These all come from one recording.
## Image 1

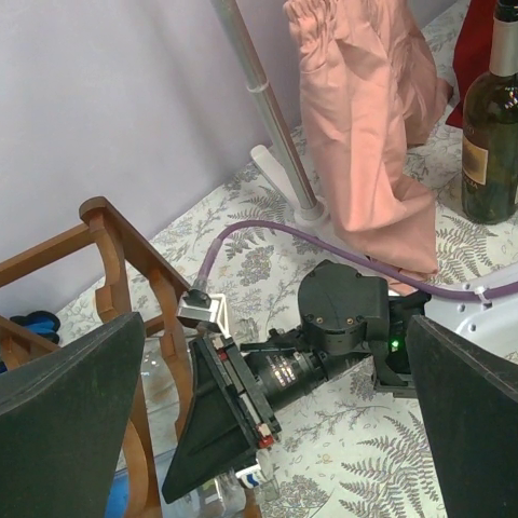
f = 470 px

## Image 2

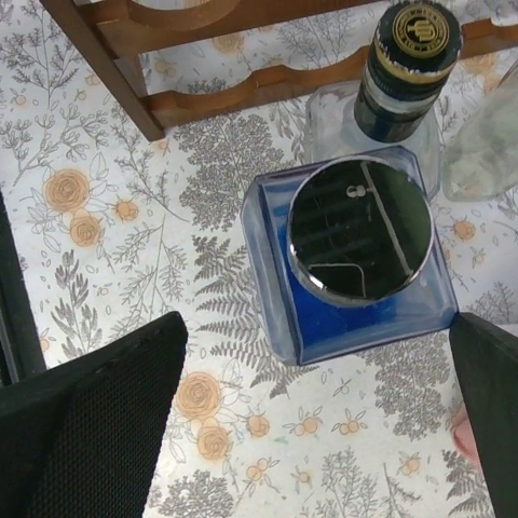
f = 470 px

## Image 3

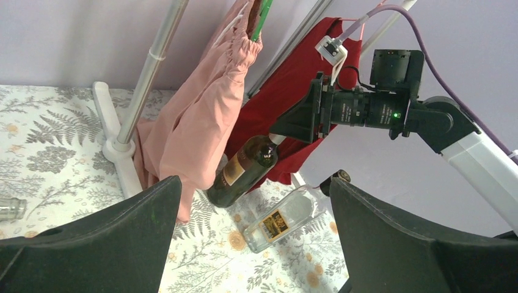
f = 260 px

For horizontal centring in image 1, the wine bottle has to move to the left.
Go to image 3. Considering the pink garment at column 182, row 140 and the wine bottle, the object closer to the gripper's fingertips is the pink garment.
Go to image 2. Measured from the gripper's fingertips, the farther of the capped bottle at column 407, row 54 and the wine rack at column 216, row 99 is the wine rack.
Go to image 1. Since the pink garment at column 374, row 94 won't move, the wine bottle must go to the left in the image to meet it.
